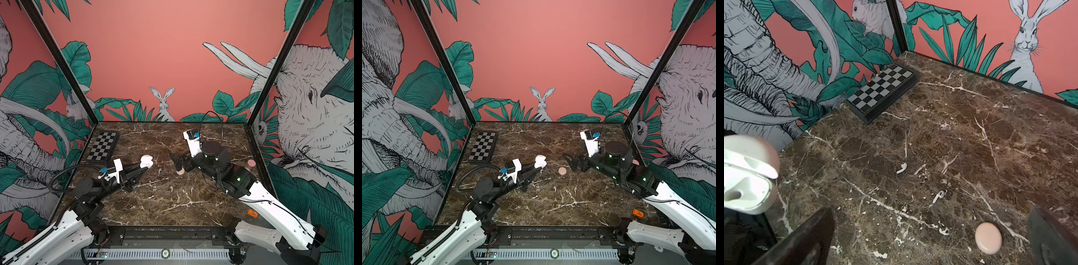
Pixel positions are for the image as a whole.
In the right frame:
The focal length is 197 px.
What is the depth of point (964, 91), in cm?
67.4
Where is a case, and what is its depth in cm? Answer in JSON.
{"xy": [730, 186], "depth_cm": 12.9}
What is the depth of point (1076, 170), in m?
0.444
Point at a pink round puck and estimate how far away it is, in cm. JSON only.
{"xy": [987, 238], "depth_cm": 37.4}
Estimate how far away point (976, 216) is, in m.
0.418
